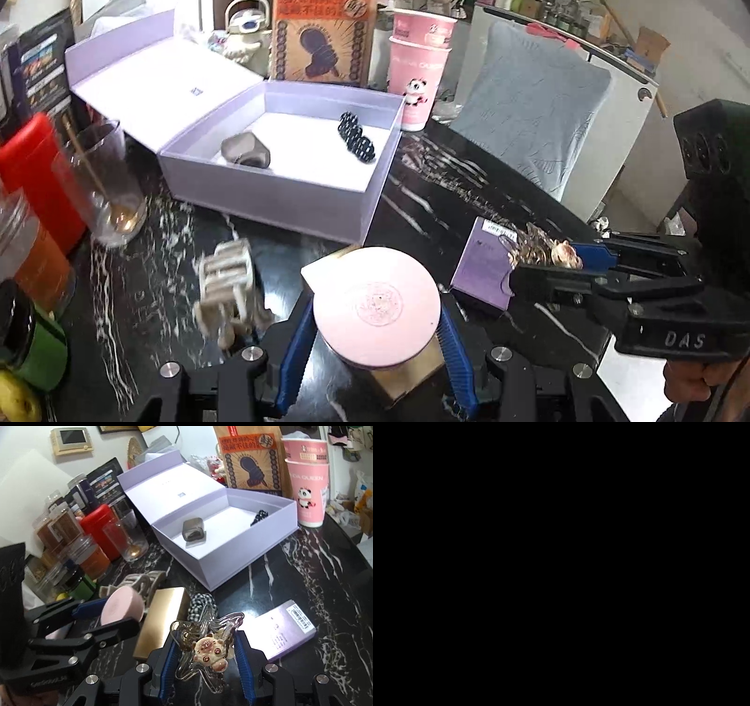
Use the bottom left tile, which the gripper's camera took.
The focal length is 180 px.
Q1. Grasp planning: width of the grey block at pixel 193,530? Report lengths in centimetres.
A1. 4.5

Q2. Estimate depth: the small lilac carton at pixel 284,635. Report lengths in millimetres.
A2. 161

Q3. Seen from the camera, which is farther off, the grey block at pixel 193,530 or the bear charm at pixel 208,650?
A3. grey block

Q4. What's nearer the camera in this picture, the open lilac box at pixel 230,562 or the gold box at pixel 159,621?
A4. gold box

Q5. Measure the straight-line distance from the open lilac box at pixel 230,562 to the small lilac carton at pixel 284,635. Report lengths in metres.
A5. 0.129

